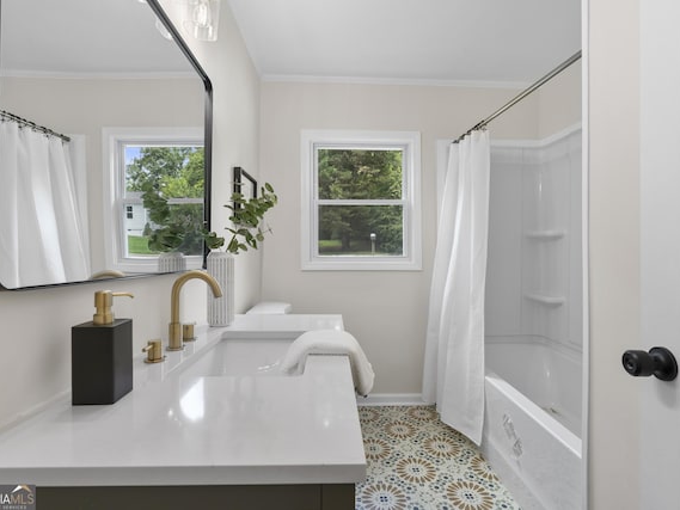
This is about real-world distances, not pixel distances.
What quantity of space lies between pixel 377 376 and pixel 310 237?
3.92 ft

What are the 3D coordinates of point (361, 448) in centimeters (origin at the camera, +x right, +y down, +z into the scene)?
(3, 28, 51)

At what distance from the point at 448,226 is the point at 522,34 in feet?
4.08

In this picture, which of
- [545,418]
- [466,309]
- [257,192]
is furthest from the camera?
[257,192]

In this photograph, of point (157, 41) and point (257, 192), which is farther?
point (257, 192)

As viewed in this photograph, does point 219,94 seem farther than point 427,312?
No

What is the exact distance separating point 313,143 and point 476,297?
64.9 inches

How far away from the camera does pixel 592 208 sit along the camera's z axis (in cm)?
103

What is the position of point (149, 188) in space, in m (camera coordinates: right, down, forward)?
(-0.55, -0.19, 1.03)

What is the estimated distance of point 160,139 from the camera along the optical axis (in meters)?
1.09

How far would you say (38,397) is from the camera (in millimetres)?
665

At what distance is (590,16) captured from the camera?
102 centimetres

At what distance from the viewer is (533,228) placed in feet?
9.08

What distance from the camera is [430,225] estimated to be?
2756mm

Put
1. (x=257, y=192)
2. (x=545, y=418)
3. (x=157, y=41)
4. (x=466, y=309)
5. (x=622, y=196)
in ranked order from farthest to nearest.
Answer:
(x=257, y=192) → (x=466, y=309) → (x=545, y=418) → (x=157, y=41) → (x=622, y=196)

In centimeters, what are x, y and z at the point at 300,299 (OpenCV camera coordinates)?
(-30, 34, 272)

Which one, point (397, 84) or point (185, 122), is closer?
point (185, 122)

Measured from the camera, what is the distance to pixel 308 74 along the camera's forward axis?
2.69 metres

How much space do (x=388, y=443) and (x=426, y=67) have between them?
8.35 ft

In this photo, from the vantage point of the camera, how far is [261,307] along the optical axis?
233 centimetres

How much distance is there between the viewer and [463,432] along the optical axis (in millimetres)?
2115

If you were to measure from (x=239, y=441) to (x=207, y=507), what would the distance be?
0.09 metres

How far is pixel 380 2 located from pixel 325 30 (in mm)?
393
